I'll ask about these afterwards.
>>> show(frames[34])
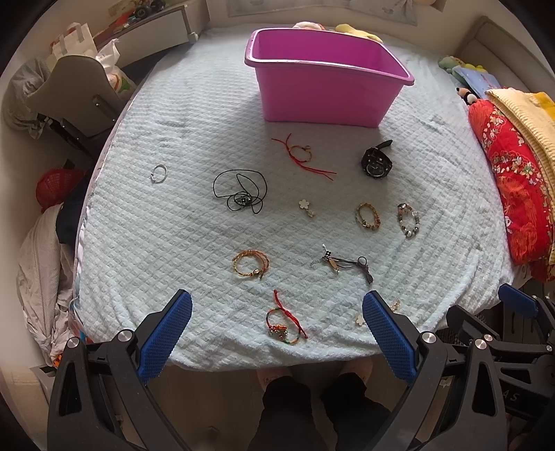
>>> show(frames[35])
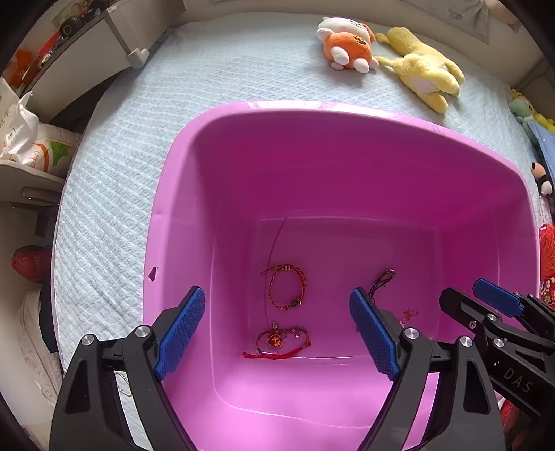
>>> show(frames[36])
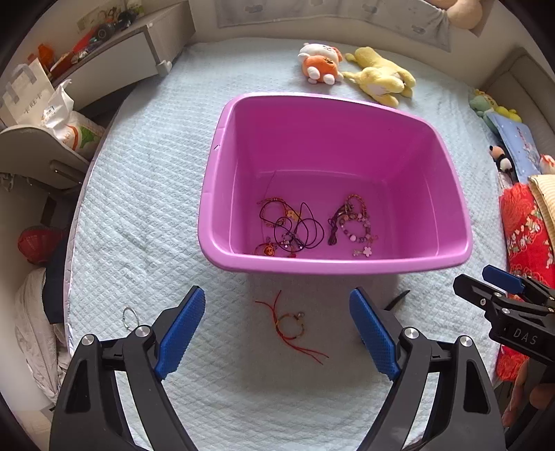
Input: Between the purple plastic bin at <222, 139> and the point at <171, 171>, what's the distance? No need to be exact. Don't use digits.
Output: twenty-six centimetres
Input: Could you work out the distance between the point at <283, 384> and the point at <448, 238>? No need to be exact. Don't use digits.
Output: thirty-seven centimetres
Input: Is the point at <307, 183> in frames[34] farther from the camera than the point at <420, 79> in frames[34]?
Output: no
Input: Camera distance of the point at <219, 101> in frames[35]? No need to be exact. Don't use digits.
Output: thirty-four centimetres
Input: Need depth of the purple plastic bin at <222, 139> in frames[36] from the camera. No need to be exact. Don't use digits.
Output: twenty-four centimetres
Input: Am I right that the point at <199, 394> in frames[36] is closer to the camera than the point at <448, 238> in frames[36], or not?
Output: no
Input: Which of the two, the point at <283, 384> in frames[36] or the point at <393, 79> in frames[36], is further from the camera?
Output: the point at <393, 79> in frames[36]
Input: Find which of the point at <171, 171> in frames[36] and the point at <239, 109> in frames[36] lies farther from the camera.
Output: the point at <171, 171> in frames[36]
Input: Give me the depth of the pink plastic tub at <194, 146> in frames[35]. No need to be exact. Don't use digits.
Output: twelve centimetres
